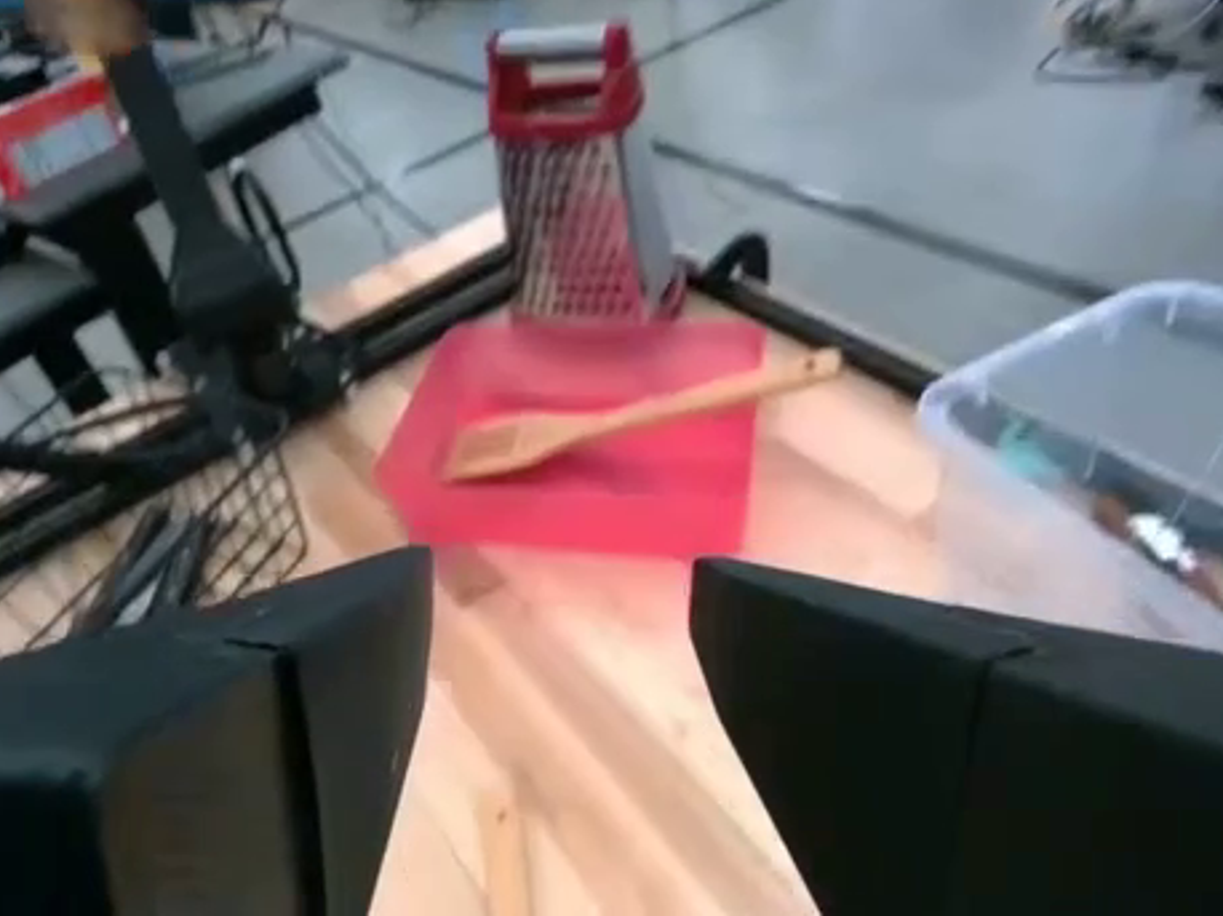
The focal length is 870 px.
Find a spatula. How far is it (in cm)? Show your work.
Pixel: (503, 447)
Edge pixels: (446, 459), (840, 361)
Apparent size = √((840 − 446)² + (459 − 361)²) = 406 px
True size ≈ 30.0 cm
Distance from the camera = focal length × true size / apparent size = 870 × 30.0 / 406 = 64.3 cm
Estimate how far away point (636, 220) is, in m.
0.698
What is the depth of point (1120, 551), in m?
0.339
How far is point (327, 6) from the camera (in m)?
5.288
